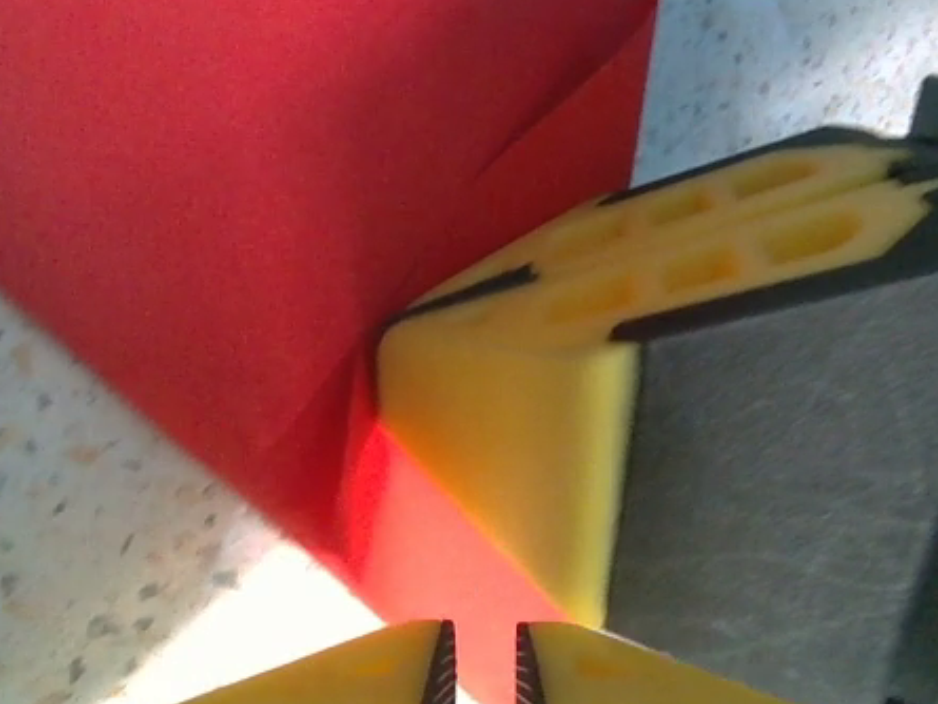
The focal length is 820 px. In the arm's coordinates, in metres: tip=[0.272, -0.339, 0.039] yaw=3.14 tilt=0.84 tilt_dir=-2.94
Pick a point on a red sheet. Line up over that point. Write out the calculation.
Red sheet: at (218, 102)
Where the gripper would land: (335, 568)
Error right in the picture ≈ -0.011 m
Error up in the picture ≈ 0.061 m
Picture right, in the arm's axes = (cos(yaw), sin(yaw)) = (cos(3.14), sin(3.14)) = (-1.000, 0.002)
Picture up, in the arm's axes = (-sin(yaw), cos(yaw)) = (-0.002, -1.000)
Move = error right × picture right + error up × picture up = -0.011 × (-1.000, 0.002) + 0.061 × (-0.002, -1.000) = (0.011, -0.061) m
Goal = tip + move = (0.272, -0.339) + (0.011, -0.061) = (0.283, -0.400) m
Distance to move = √(0.011² + (-0.061)²) = 0.062 m
Lined up before moving (within 0.02 m)? 0.062 ≥ 0.02, so no
